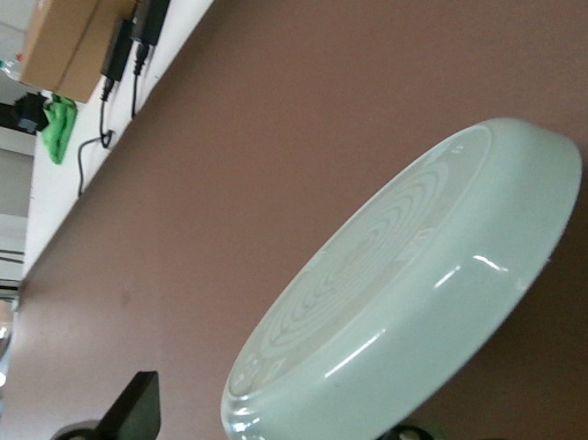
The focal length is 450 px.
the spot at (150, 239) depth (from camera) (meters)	0.554
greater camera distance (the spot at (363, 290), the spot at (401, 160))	spot at (401, 160)
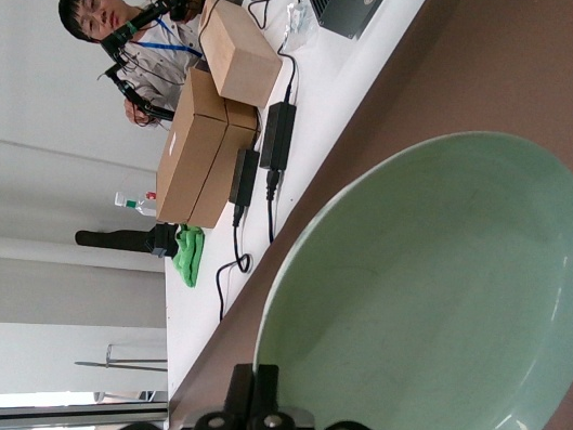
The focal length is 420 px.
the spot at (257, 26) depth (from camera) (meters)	0.896
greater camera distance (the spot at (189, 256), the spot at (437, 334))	spot at (189, 256)
